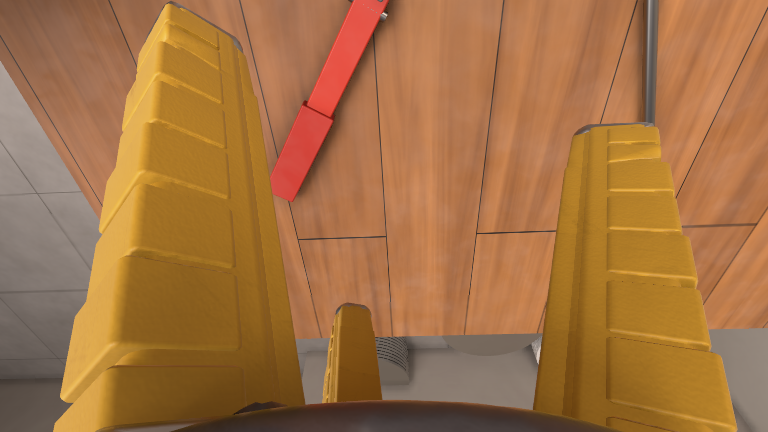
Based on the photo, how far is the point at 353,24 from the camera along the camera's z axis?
0.353 m

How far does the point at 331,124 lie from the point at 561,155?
0.863 ft

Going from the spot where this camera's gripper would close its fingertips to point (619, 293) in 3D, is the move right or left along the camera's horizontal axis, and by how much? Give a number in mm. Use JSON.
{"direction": "right", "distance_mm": 40}

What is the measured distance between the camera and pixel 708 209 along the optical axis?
491 millimetres

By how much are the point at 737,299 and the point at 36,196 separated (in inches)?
77.25

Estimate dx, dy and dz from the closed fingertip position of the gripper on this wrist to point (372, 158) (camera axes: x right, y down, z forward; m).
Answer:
(-0.015, -0.058, 0.317)

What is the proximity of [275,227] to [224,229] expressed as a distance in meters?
0.012

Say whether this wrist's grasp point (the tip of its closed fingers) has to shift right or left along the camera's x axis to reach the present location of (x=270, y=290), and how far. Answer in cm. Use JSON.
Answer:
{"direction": "left", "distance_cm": 2.0}

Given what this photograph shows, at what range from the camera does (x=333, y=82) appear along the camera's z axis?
0.385 m

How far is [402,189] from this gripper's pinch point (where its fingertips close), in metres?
0.344

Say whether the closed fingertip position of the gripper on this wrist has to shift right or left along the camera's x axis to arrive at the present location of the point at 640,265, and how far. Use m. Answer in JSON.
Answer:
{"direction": "right", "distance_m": 0.046}

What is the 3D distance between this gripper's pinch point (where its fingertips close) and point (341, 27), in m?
0.277

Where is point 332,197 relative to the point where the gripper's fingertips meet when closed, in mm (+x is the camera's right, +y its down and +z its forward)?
(-66, -14, 351)

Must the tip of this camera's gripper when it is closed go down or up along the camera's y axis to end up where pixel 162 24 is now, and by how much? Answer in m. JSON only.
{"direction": "up", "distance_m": 0.033}

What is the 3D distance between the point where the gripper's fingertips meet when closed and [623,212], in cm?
7.2

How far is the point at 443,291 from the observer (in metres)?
0.588

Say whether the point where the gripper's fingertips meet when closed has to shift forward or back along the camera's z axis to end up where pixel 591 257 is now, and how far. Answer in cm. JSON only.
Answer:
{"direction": "back", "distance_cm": 5.6}

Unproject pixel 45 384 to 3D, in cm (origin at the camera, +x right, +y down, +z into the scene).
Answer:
(-181.9, 90.5, 209.6)

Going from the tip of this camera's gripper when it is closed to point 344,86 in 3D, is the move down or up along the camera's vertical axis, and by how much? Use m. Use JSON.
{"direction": "up", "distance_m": 0.119}

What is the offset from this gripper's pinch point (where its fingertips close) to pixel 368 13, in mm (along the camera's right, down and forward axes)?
(-16, -171, 212)
